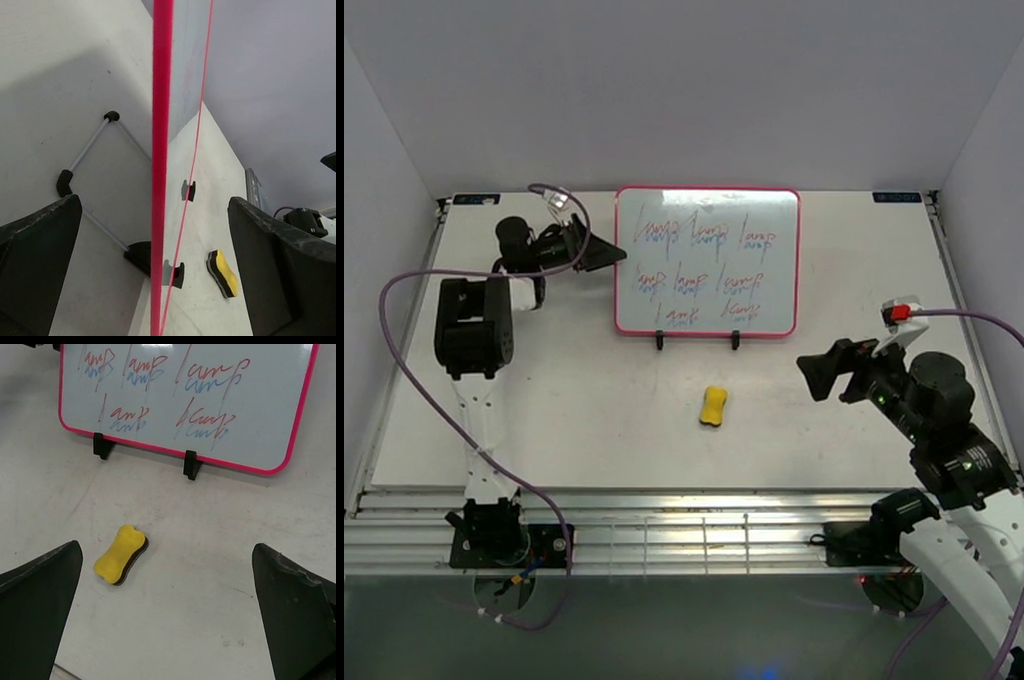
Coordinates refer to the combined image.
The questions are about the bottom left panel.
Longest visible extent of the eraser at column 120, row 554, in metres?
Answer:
around 0.072 metres
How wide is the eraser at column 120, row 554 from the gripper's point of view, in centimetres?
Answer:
around 3.6 centimetres
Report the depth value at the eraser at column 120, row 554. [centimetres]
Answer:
around 38.4 centimetres
